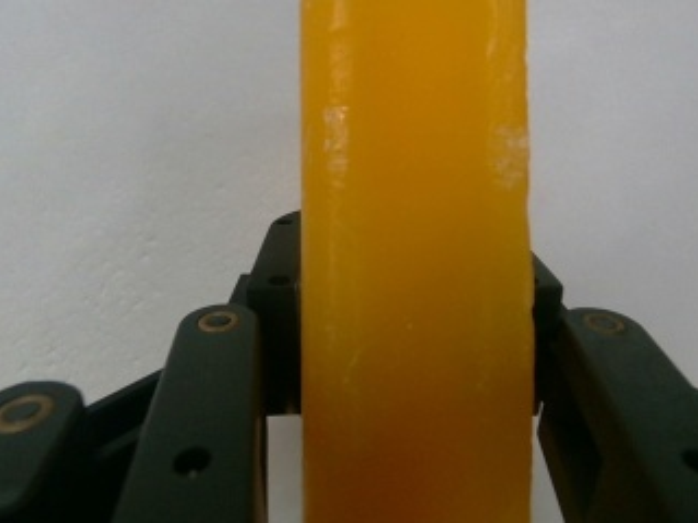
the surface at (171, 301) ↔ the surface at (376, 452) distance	0.08 m
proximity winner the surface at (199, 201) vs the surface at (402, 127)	The surface at (402, 127)
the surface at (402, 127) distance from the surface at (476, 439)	0.05 m
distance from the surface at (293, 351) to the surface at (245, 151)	0.07 m
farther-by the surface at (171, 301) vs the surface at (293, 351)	0.04 m
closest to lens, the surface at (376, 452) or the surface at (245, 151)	The surface at (376, 452)
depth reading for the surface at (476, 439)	0.07 m
